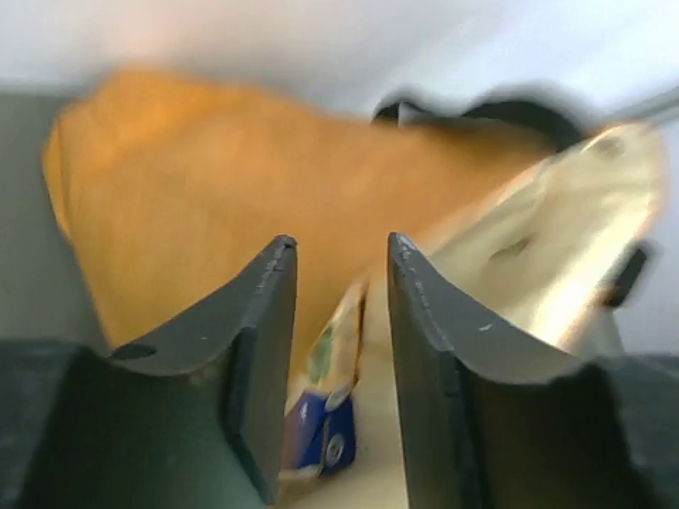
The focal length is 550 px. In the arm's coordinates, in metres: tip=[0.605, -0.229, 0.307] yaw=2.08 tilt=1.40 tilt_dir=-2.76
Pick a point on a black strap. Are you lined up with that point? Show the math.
Black strap: pixel (525, 112)
Spot straight below the gripper: (94, 371)
Offset right in the image: about 0.104 m
Offset up in the image: about 0.087 m
Image right, in the arm's axes = (cos(yaw), sin(yaw)) = (cos(2.08), sin(2.08)) = (-0.487, 0.873)
Image up, in the arm's axes = (-sin(yaw), cos(yaw)) = (-0.873, -0.487)
Move = offset right * image right + offset up * image up = 0.104 * (-0.487, 0.873) + 0.087 * (-0.873, -0.487) = (-0.127, 0.048) m
New position = tip + move = (0.605, -0.229) + (-0.127, 0.048) = (0.478, -0.181) m
Length of the move = sqrt((-0.127)^2 + 0.048^2) = 0.136 m
Lined up (within 0.02 m)? 0.136 >= 0.02, so no
